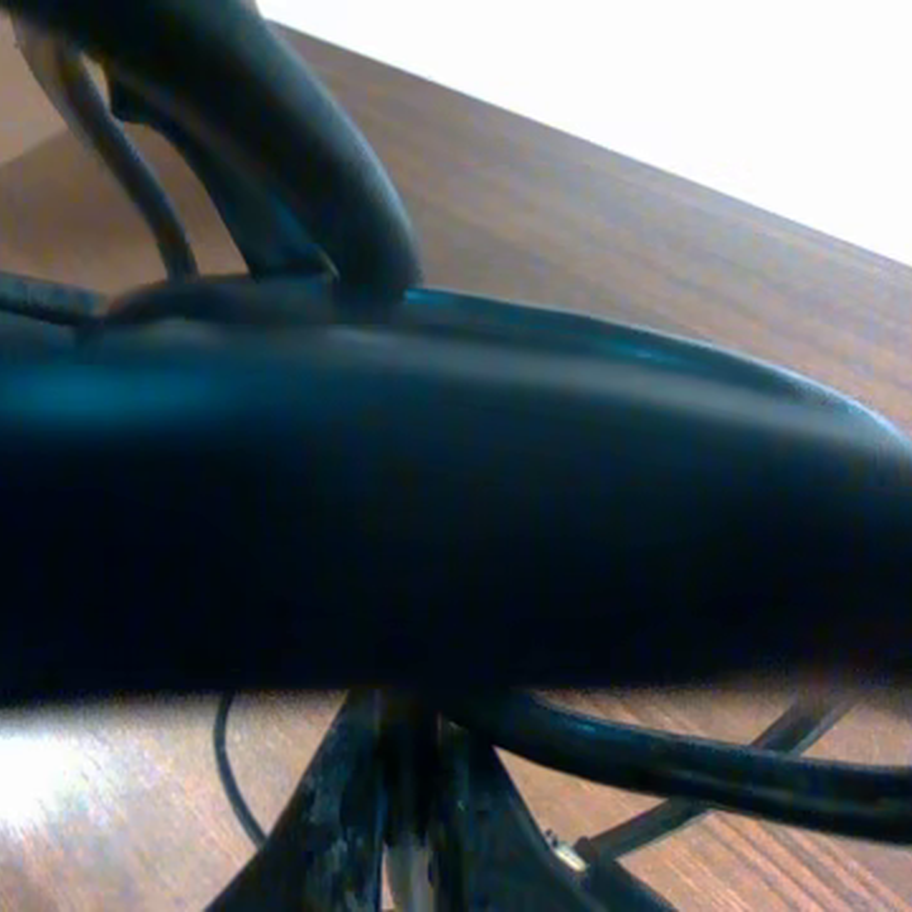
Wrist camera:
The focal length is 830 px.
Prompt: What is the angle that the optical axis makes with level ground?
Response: 52 deg

